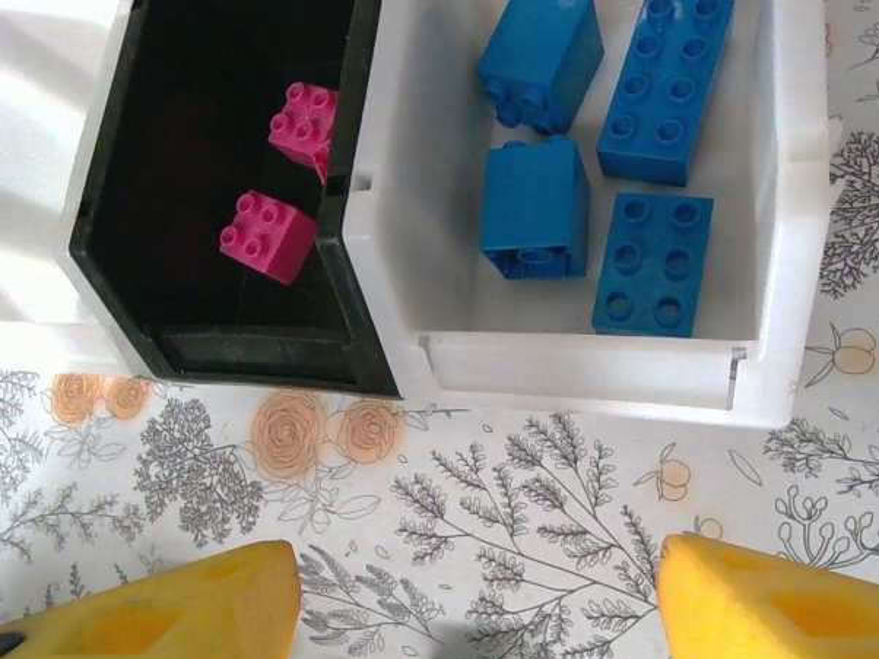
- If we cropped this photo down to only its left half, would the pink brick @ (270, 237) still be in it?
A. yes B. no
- A
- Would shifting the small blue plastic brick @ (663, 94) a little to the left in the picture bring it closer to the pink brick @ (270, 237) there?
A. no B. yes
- B
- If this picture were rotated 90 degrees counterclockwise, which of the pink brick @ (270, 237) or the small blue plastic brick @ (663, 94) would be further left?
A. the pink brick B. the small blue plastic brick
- B
